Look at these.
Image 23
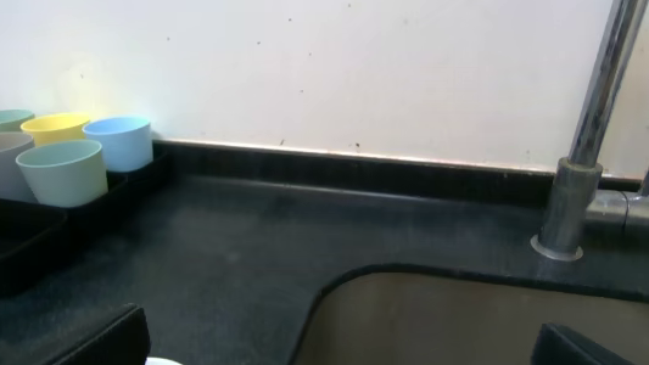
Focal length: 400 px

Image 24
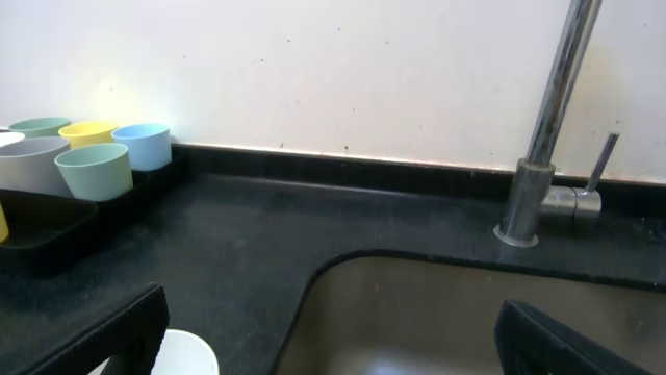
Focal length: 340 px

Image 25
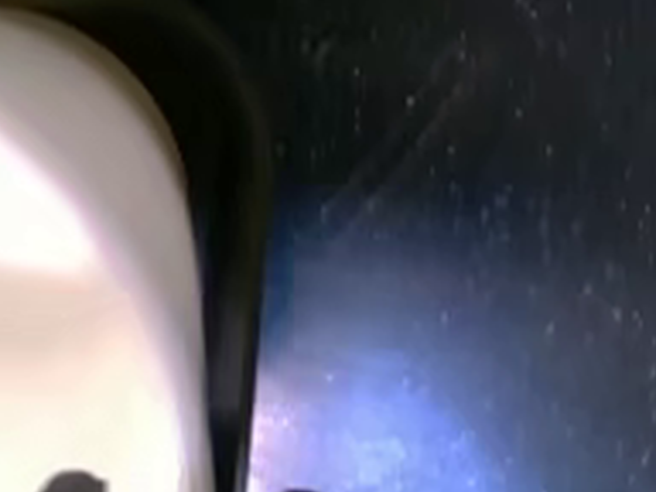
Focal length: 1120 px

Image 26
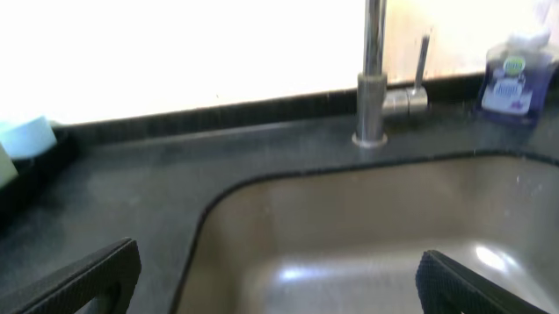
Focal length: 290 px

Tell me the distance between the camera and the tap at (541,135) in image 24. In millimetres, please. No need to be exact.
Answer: 345 millimetres.
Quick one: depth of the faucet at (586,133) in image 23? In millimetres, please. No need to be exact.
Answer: 338 millimetres.
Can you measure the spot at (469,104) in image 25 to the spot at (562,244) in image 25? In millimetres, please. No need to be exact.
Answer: 24 millimetres.
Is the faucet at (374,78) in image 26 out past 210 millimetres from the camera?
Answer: Yes.
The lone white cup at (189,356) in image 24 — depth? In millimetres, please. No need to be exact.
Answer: 240 millimetres.
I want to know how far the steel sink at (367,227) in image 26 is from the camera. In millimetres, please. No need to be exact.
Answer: 415 millimetres.
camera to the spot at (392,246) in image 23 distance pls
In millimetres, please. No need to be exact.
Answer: 403 millimetres.
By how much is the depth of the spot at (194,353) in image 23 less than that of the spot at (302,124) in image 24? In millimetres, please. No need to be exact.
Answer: 209 millimetres.
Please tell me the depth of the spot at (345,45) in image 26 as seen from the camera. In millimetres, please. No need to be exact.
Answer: 435 millimetres.
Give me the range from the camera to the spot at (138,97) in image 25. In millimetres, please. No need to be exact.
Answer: 152 millimetres.
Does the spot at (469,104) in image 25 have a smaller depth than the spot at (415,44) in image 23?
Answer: Yes.
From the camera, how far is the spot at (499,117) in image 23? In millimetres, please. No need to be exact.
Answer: 446 millimetres.
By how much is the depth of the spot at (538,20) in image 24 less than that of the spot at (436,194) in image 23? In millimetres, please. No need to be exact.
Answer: 97 millimetres.
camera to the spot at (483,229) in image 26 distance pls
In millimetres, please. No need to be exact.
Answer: 406 millimetres.
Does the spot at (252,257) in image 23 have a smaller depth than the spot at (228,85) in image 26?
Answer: Yes.
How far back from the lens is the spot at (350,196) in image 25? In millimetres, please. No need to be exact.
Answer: 162 millimetres.
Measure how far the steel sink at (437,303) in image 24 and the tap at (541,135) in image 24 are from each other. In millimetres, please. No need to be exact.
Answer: 214 millimetres.
